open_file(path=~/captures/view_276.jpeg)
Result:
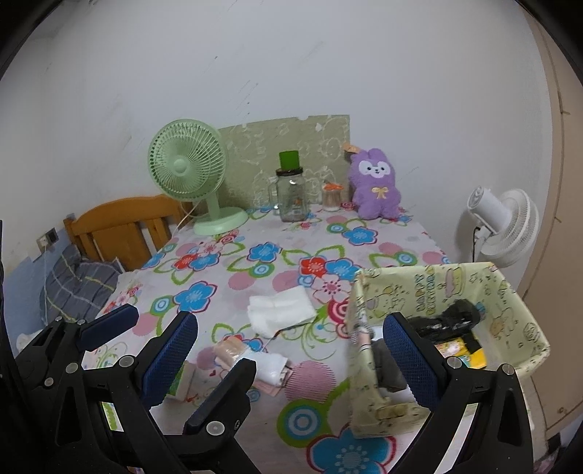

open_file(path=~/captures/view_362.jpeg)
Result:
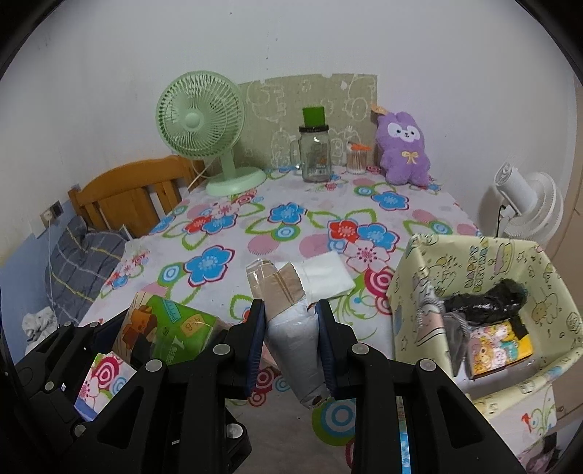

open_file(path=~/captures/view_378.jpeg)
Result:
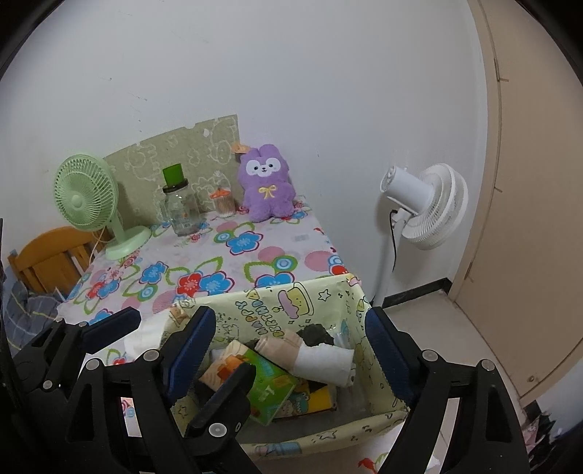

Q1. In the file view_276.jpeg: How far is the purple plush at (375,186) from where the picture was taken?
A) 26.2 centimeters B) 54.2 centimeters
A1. B) 54.2 centimeters

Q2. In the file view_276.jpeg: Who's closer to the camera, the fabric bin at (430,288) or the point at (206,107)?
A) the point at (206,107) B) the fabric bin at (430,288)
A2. B) the fabric bin at (430,288)

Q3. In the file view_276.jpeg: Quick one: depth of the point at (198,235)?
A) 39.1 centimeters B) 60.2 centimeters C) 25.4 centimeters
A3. B) 60.2 centimeters

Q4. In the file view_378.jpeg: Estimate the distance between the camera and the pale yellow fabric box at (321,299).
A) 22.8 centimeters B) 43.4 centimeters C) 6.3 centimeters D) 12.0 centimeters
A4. A) 22.8 centimeters

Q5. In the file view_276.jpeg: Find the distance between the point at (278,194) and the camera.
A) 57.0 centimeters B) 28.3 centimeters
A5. A) 57.0 centimeters

